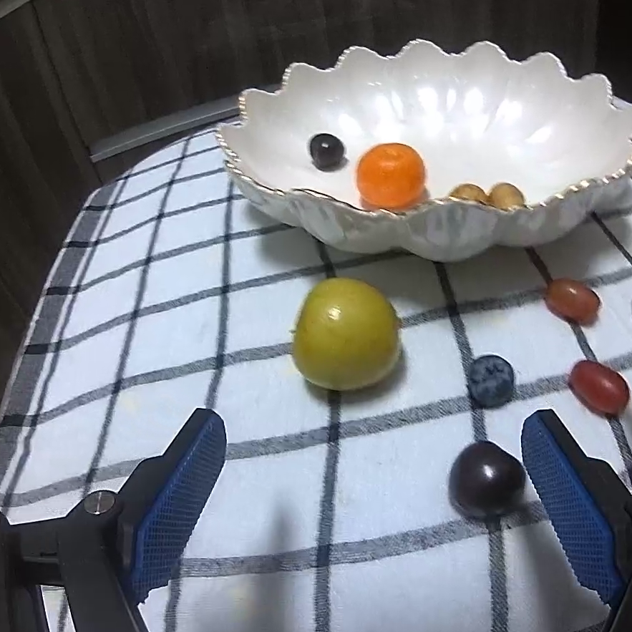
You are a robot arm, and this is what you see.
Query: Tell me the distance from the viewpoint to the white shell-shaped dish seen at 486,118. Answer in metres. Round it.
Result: 0.35m
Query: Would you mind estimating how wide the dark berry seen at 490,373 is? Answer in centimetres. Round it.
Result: 2cm
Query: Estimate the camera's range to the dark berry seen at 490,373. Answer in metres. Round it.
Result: 0.18m
